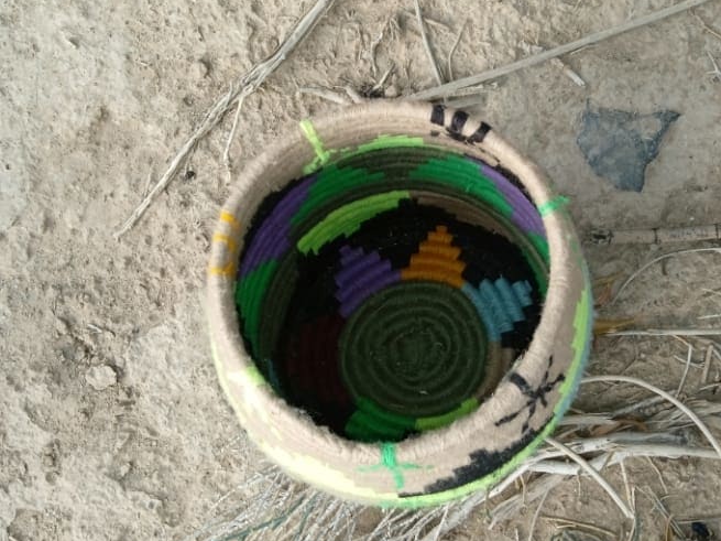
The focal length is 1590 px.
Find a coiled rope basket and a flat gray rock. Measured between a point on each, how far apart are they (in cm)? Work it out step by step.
Coiled rope basket: pixel (399, 305), depth ≈ 75.2 cm
Flat gray rock: pixel (622, 143), depth ≈ 76.2 cm
Difference across the image ≈ 13.2 cm
Depth difference = 76.2 − 75.2 = 1.0 cm
Total distance = √(difference across the image² + depth difference²) = √(13.2² + 1.0²) = 13.2 cm
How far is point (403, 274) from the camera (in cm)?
75.4
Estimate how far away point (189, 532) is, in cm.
76.6
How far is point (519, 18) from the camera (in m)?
0.771
